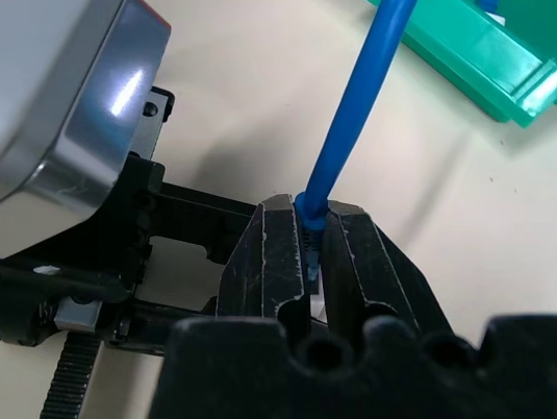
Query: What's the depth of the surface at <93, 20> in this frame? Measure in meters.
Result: 0.074 meters
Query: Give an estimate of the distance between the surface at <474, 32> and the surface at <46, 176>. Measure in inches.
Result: 7.5 inches
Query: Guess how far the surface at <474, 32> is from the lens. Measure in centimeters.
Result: 18.7 centimeters
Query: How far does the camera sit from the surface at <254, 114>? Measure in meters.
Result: 0.187 meters
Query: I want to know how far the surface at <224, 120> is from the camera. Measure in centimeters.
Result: 18.3 centimeters
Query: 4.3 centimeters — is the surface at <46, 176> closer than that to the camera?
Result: no
